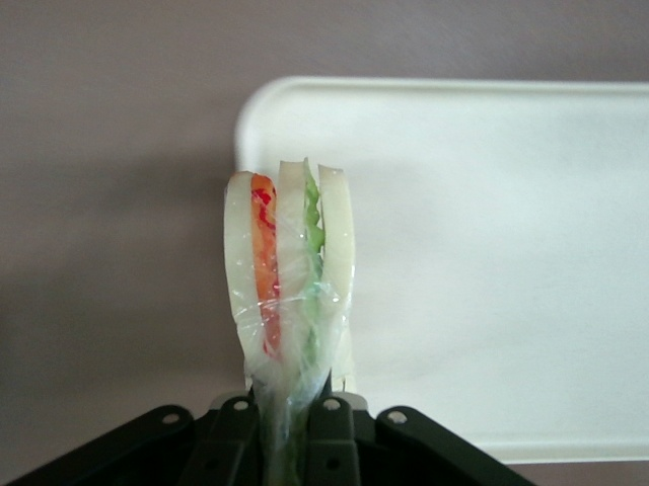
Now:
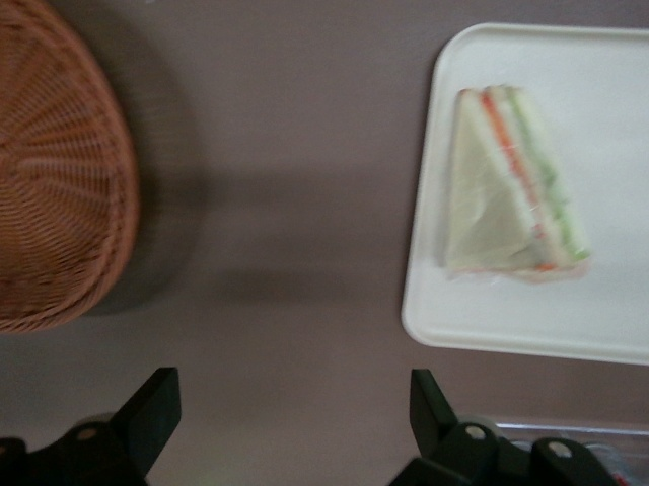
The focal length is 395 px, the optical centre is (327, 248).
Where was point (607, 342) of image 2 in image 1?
[518, 437]
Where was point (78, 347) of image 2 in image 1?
out of view
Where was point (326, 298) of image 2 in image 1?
hidden
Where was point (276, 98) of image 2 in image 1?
[49, 185]
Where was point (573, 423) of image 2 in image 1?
out of view
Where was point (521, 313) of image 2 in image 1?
hidden
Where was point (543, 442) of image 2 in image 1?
on the gripper
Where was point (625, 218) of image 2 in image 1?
[520, 300]
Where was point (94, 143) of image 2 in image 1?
out of view
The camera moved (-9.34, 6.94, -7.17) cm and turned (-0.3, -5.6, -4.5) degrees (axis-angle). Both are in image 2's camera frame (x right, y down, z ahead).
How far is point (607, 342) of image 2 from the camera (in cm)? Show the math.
Same point in image 1: (518, 437)
Lens distortion: small
Corrected for the turn = (518, 437) rotated by (0.3, 5.6, 4.5) degrees = (551, 461)
Shift in y = 461 - 342 = 119 px
Pixels from centre = 461 - 248 = 213 px
Depth = (focal length * move down - pixels from centre * move ahead) / shift = (395 * 6.94 - 213 * (-7.17)) / 119 = (2741.3 - (-1527.21)) / 119 = 4268.51 / 119 = 35.9 cm
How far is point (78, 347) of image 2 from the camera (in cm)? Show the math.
Same point in image 1: out of view, so can't triangulate
Depth ≈ 40.8 cm
